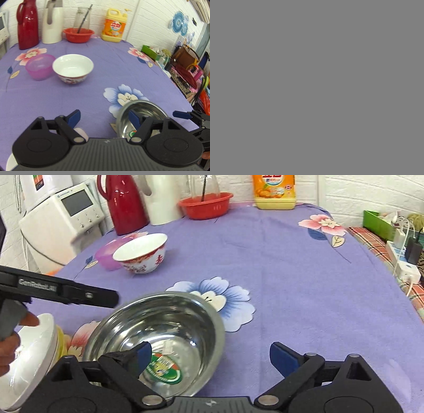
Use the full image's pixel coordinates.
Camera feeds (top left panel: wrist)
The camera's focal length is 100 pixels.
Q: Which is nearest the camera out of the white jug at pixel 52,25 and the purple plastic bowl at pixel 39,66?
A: purple plastic bowl
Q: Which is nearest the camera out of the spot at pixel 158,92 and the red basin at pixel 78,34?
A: spot at pixel 158,92
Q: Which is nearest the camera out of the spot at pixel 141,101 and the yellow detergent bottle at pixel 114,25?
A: spot at pixel 141,101
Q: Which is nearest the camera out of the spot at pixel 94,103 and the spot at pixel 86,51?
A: spot at pixel 94,103
